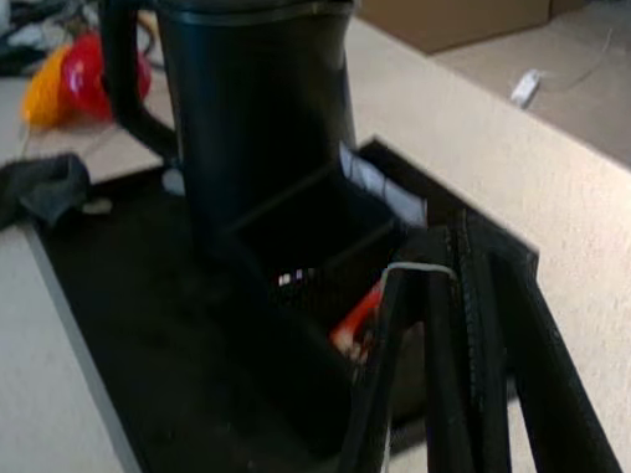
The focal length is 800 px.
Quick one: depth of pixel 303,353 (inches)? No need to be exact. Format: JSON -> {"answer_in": 17}
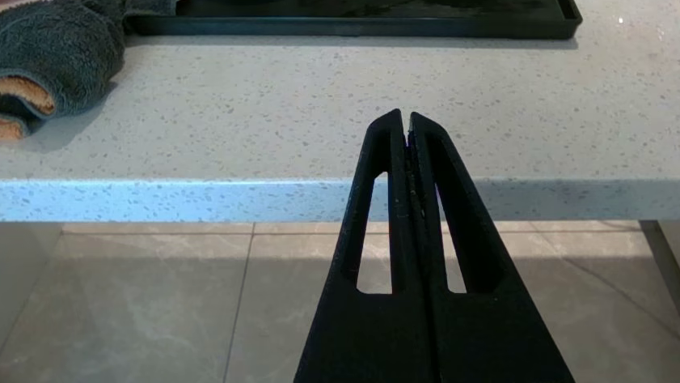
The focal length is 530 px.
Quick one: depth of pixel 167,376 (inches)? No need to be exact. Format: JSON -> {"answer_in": 50}
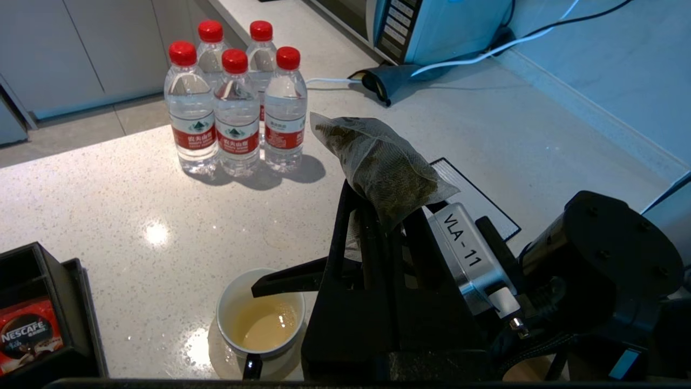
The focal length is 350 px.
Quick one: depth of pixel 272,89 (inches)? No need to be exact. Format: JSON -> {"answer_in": 19}
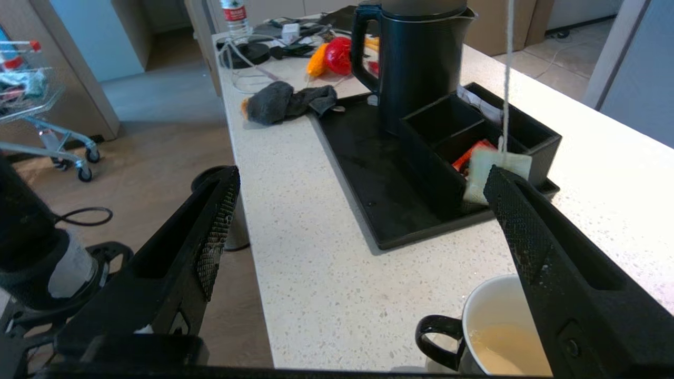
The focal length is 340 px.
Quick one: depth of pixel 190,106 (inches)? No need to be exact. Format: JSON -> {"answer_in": 104}
